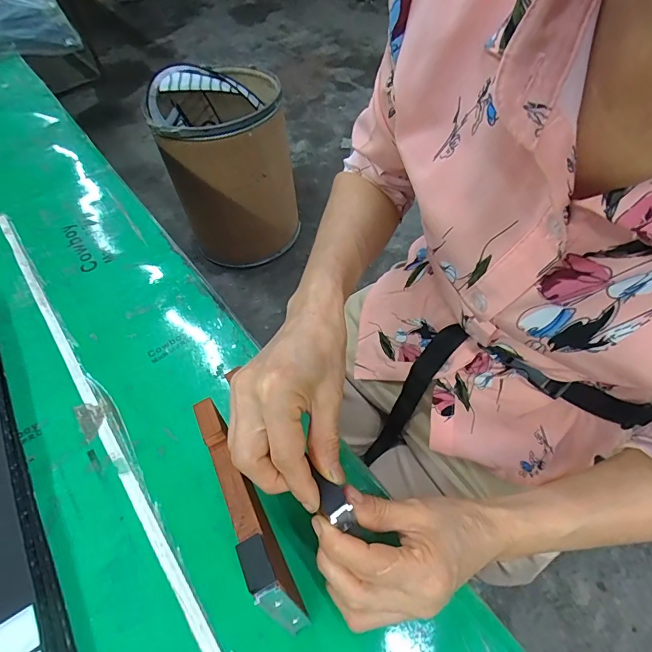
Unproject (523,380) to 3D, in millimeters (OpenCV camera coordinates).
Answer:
(178, 49, 372)

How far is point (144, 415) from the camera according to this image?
371 mm

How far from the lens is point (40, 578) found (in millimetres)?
285

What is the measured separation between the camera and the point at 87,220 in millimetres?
534

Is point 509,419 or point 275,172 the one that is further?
point 275,172

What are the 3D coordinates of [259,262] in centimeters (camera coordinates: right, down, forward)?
(-22.9, -22.0, 142.3)

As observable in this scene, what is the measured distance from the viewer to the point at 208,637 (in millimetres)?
270

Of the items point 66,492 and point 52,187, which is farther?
point 52,187

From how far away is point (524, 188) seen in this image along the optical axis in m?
0.207

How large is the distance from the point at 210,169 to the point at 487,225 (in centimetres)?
106.0

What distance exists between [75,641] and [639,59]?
1.446 ft

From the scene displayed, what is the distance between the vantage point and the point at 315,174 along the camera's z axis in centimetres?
171.2

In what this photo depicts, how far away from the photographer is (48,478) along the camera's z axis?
0.338m

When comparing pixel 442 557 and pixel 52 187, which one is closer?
pixel 442 557

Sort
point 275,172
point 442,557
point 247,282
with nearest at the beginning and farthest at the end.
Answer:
point 442,557 < point 275,172 < point 247,282

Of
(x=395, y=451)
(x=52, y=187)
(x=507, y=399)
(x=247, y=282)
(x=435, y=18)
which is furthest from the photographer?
(x=247, y=282)

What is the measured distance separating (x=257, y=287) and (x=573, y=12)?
4.156 feet

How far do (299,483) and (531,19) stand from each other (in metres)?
0.233

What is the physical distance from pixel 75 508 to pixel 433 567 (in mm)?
274

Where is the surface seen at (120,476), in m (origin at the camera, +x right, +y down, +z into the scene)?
(-0.168, 0.123, 0.337)

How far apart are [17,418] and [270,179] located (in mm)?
1017

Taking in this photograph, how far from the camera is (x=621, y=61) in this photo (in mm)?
162

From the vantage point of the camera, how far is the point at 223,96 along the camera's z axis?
1253 millimetres
